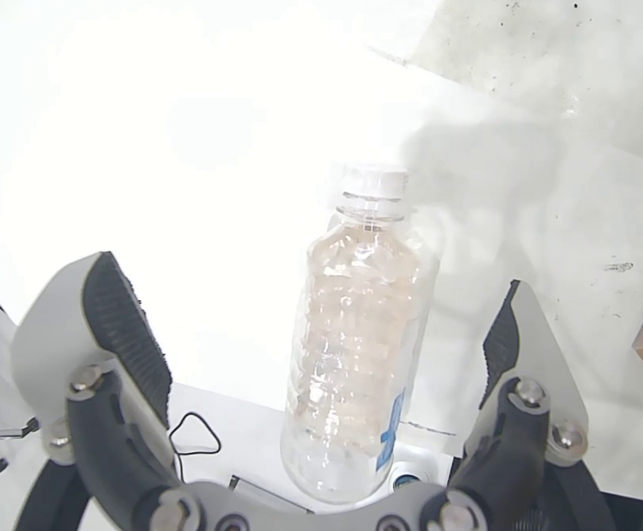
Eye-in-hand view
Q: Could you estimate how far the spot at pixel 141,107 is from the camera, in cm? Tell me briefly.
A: From the viewpoint of this photo, the spot at pixel 141,107 is 22.0 cm away.
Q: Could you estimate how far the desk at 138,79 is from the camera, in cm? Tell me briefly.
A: From the viewpoint of this photo, the desk at 138,79 is 21.4 cm away.
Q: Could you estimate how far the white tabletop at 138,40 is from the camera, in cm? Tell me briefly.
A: From the viewpoint of this photo, the white tabletop at 138,40 is 20.7 cm away.
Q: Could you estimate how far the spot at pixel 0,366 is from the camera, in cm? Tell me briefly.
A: From the viewpoint of this photo, the spot at pixel 0,366 is 130.0 cm away.
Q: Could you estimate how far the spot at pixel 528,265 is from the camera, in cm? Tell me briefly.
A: From the viewpoint of this photo, the spot at pixel 528,265 is 20.0 cm away.
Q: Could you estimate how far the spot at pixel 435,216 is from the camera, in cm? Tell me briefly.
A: From the viewpoint of this photo, the spot at pixel 435,216 is 20.3 cm away.
